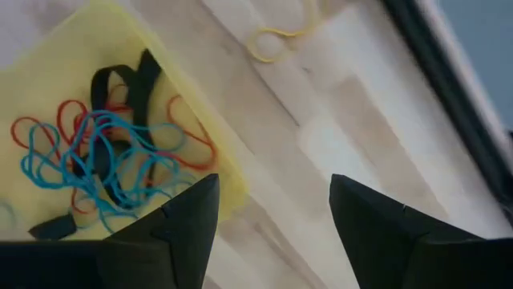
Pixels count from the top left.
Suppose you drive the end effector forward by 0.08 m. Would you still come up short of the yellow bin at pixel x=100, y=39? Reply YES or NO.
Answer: YES
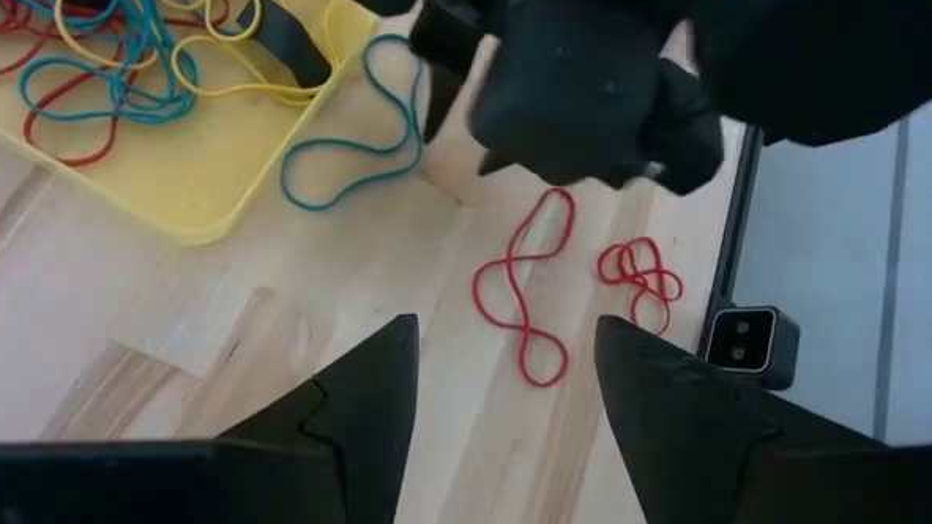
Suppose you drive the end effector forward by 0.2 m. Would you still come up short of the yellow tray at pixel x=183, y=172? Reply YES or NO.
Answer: NO
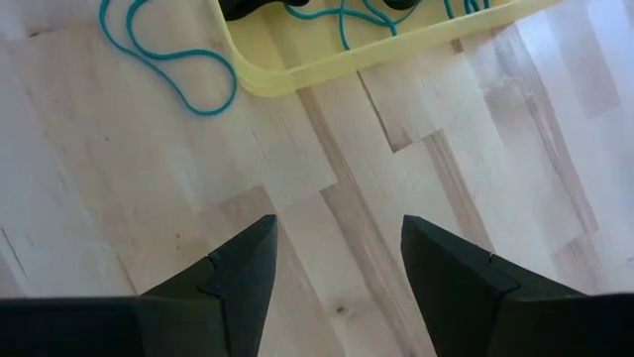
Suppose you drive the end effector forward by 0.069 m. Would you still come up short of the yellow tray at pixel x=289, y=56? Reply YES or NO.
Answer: YES
